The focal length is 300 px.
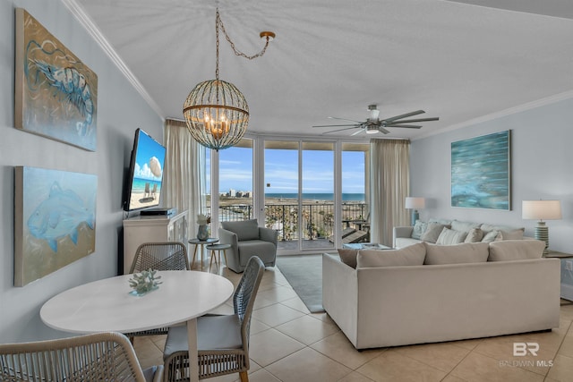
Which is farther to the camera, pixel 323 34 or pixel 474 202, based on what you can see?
pixel 474 202

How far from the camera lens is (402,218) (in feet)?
22.0

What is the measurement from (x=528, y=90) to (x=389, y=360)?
11.5 ft

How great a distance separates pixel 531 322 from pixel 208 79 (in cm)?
390

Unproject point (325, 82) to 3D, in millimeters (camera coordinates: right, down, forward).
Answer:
(434, -1208, 3375)

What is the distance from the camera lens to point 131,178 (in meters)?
2.86

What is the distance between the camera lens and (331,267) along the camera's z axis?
2.97 m

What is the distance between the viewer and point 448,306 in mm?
2555

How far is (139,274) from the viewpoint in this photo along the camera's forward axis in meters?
2.28

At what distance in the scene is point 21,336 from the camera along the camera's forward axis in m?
1.44

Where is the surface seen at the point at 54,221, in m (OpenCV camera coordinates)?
(-1.27, 0.17, 1.66)

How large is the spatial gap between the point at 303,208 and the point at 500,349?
14.3 ft

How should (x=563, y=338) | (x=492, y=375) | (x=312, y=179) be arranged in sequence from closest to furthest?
(x=492, y=375), (x=563, y=338), (x=312, y=179)

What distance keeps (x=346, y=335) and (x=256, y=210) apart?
370 centimetres

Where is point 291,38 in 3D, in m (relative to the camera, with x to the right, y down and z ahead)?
(0.04, -1.20, 2.38)

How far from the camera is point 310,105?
4.23 meters

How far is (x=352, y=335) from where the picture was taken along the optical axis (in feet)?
8.21

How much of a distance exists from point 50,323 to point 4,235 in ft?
1.42

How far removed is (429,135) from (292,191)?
3036 millimetres

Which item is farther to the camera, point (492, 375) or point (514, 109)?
point (514, 109)

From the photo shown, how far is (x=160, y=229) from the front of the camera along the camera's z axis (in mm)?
2957

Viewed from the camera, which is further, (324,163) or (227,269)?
(324,163)

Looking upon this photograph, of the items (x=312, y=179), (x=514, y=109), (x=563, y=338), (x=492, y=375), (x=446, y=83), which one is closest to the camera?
(x=492, y=375)
